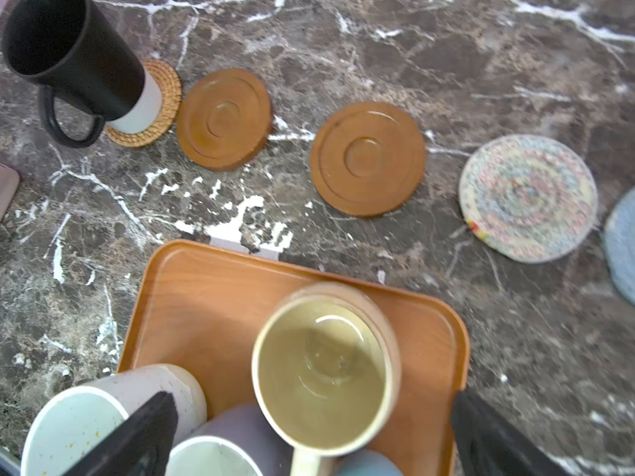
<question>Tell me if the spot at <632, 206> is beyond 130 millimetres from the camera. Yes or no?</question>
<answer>yes</answer>
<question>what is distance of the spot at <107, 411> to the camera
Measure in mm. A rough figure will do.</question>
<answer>227 millimetres</answer>
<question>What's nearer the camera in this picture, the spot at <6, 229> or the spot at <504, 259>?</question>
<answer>the spot at <504, 259></answer>
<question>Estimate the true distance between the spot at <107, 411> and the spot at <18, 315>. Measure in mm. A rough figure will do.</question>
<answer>202 millimetres</answer>
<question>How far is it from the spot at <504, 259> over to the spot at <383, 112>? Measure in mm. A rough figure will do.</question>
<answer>166 millimetres</answer>
